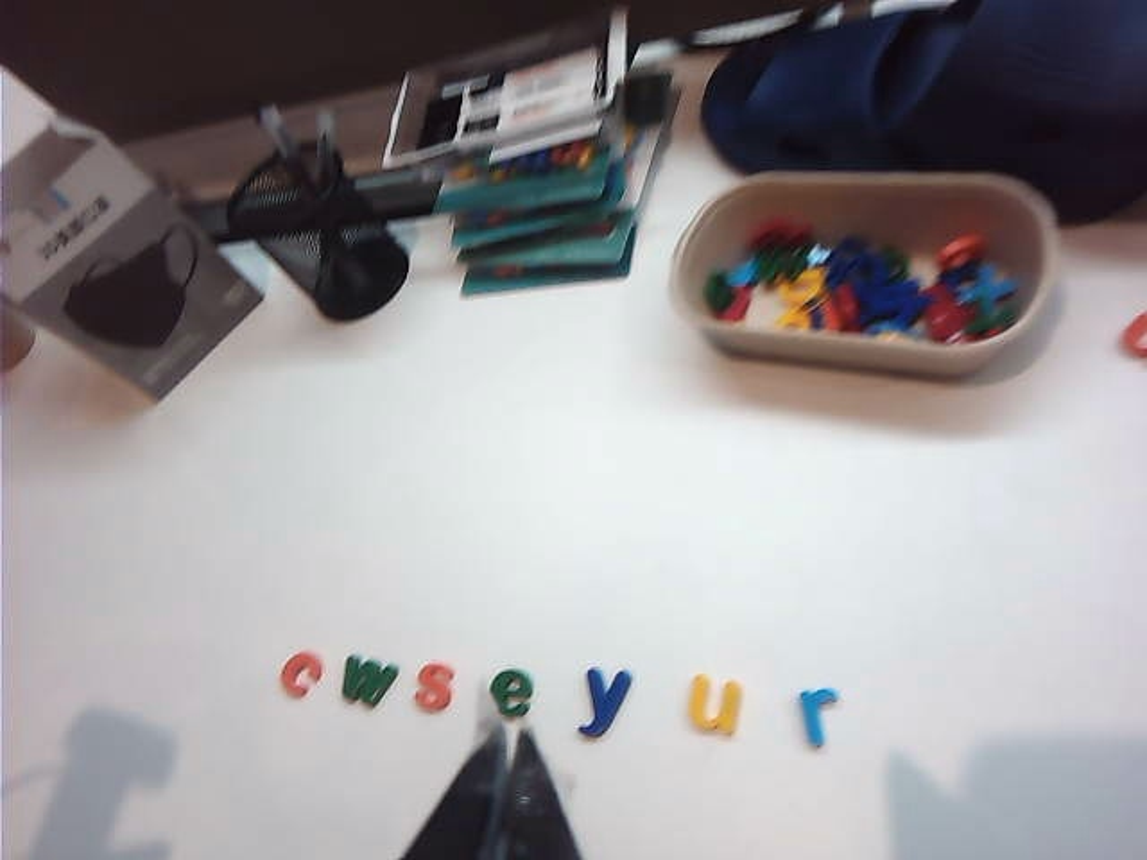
To pick up the beige bowl, how wide is it across? In cm, please. Just the number.
Answer: 11.1
How long is the beige bowl at its longest point? In cm, please. Just the number.
Answer: 18.8
How far off is the beige bowl from whoever took this picture? In cm, please. Just the number.
Answer: 45.4
